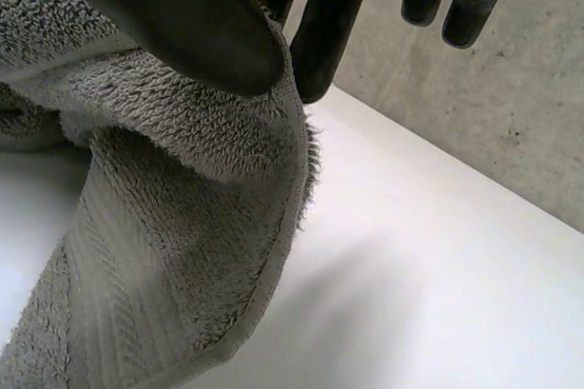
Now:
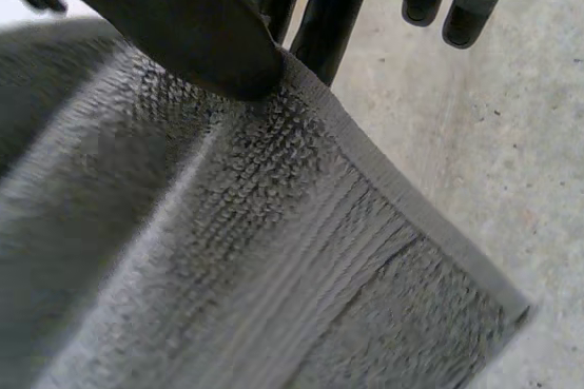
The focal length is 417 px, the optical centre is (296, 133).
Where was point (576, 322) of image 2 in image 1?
[571, 80]
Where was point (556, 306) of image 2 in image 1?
[557, 66]
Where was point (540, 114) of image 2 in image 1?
out of view
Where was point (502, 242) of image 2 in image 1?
[524, 3]
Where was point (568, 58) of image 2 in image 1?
out of view
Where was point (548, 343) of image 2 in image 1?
[538, 98]
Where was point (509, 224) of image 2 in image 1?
out of view
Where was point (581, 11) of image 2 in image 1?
out of view
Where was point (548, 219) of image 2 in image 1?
out of view
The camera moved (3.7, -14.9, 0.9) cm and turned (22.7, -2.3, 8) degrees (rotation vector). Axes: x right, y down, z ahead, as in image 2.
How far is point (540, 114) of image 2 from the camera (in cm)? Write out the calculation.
Match in image 1: out of view, so can't triangulate
Depth ≈ 58.8 cm
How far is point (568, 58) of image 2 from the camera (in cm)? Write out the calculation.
Match in image 1: out of view, so can't triangulate
Depth ≈ 57.7 cm
